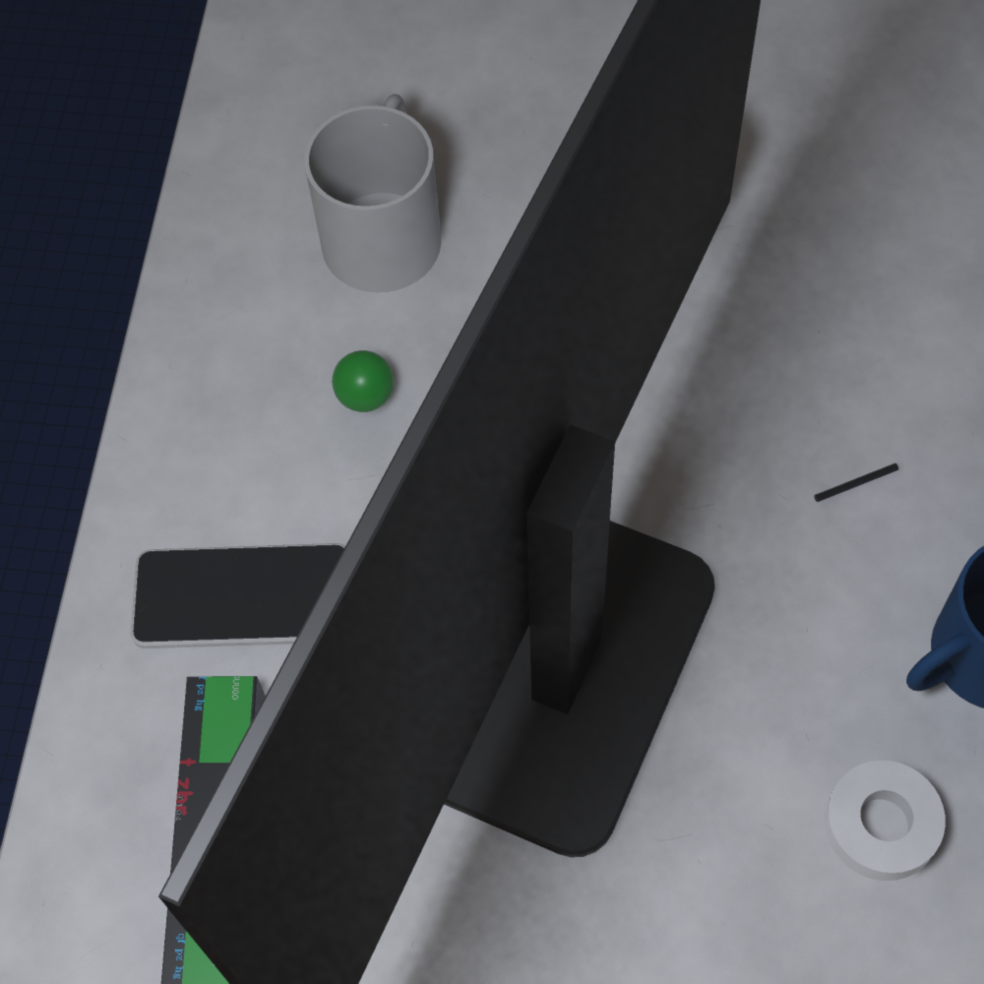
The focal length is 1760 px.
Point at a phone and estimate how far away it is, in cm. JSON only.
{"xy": [227, 593], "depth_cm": 115.7}
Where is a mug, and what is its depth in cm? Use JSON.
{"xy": [957, 640], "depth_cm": 105.7}
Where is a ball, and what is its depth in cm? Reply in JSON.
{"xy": [362, 381], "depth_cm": 119.0}
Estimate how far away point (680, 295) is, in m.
1.091
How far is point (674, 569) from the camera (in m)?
1.153
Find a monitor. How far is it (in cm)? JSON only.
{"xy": [494, 552], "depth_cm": 84.4}
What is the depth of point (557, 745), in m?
1.102
